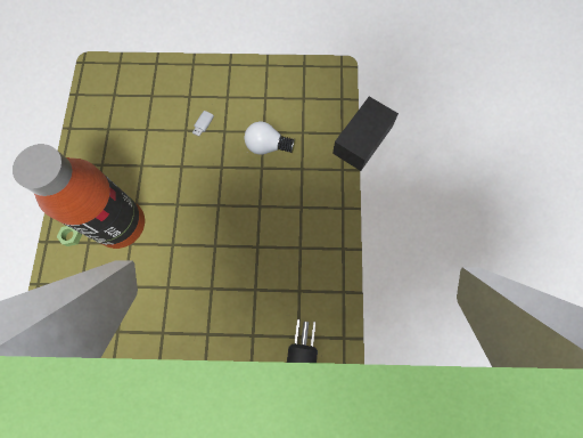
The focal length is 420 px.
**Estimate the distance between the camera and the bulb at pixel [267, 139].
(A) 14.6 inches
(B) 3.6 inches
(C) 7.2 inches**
A

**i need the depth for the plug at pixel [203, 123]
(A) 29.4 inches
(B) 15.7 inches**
B

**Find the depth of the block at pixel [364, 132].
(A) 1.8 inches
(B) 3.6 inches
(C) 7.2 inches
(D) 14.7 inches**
D

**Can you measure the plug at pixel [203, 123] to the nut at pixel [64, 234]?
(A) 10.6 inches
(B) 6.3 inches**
B

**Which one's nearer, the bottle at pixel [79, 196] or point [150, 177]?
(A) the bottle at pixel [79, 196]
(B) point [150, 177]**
A

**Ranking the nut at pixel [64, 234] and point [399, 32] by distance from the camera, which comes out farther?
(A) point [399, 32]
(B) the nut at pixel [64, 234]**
A

